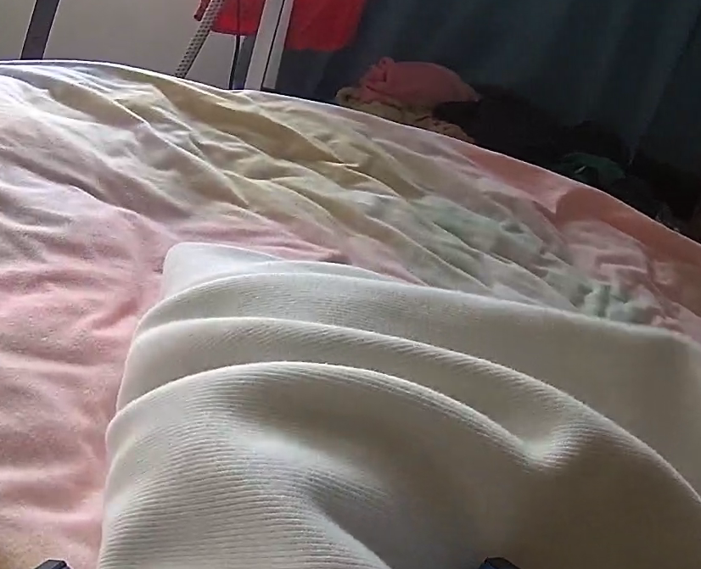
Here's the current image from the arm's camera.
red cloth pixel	x=328, y=5
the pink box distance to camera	Not in this picture.
